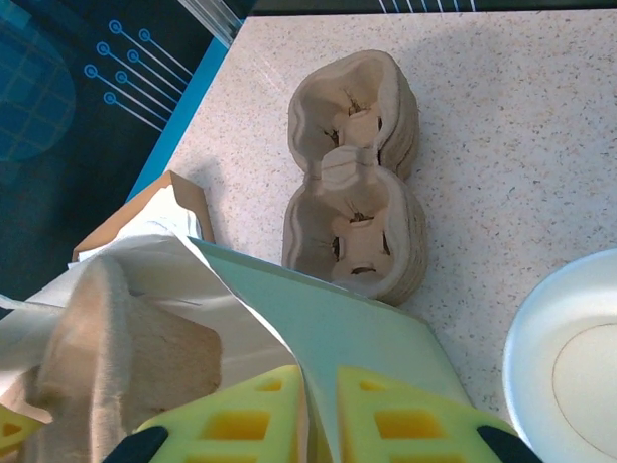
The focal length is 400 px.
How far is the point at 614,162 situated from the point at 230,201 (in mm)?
398

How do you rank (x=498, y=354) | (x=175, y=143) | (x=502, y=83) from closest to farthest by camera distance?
(x=498, y=354)
(x=502, y=83)
(x=175, y=143)

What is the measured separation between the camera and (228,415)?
2.75 inches

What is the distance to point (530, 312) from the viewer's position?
5.37 inches

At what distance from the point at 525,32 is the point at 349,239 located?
261 millimetres

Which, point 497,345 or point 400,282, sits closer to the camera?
point 400,282

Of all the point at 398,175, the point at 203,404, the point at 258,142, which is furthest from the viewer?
the point at 258,142

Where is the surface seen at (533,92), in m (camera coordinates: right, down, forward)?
(0.200, -0.123, 0.346)

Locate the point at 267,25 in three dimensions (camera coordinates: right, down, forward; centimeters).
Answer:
(-6.2, -31.1, 60.0)

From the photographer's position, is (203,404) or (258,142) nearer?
(203,404)

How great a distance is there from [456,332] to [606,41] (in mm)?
274

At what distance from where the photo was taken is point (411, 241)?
270 millimetres

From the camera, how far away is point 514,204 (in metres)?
0.323

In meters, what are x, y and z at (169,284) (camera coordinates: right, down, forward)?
(-0.060, 0.023, 0.171)

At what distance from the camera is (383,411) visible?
68 millimetres

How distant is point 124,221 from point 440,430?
22.26 inches

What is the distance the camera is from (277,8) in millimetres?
586

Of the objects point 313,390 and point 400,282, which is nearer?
point 313,390

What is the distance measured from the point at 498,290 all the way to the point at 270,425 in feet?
0.952

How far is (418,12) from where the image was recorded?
17.73 inches

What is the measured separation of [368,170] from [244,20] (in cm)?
47.7

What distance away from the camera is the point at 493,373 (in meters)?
0.290

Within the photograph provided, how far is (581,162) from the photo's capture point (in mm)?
306
